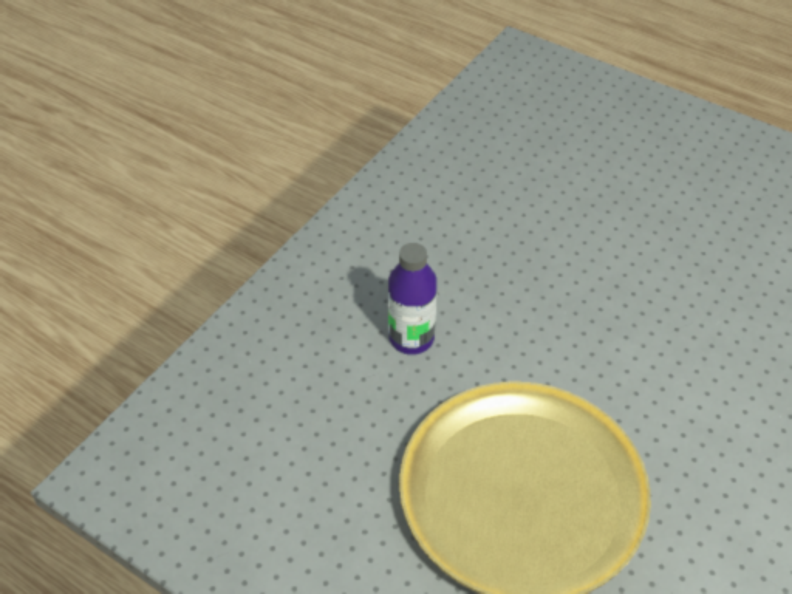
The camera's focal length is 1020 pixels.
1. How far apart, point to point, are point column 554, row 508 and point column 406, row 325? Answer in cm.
25.9 centimeters
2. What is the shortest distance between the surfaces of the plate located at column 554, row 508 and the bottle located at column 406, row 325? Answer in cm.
8.6 centimeters
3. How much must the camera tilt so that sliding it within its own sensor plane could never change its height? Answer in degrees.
40 deg
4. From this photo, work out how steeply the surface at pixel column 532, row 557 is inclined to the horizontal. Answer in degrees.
0 deg
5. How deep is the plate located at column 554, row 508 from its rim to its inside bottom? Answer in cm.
2.3 centimeters
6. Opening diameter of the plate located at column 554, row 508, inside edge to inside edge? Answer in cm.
25.1 centimeters
